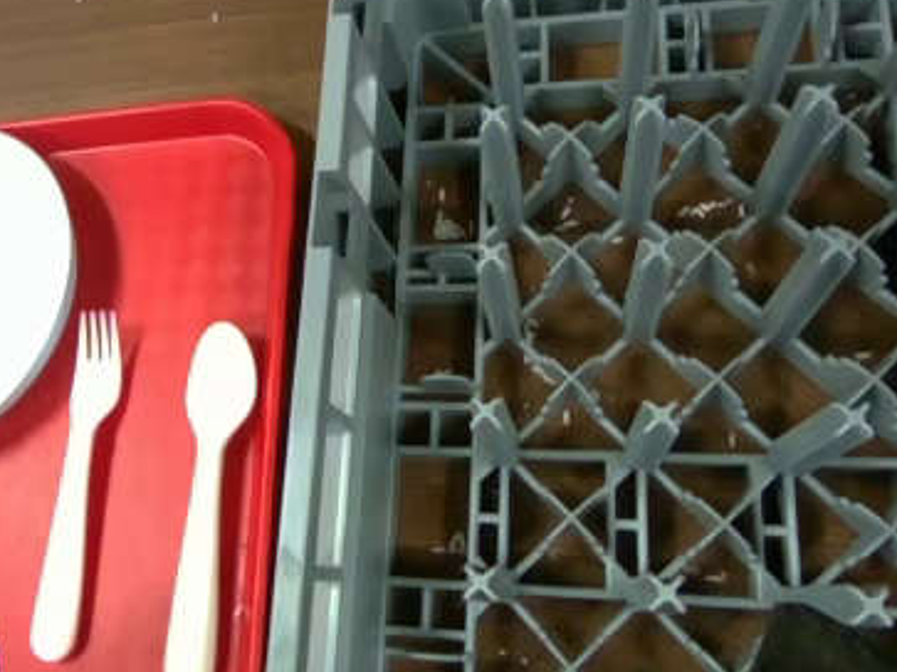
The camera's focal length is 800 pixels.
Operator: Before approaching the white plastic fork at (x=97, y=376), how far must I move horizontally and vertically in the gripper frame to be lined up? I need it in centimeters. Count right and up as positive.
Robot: -13.6, -10.1
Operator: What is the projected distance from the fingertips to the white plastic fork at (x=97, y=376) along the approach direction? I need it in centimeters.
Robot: 26.9
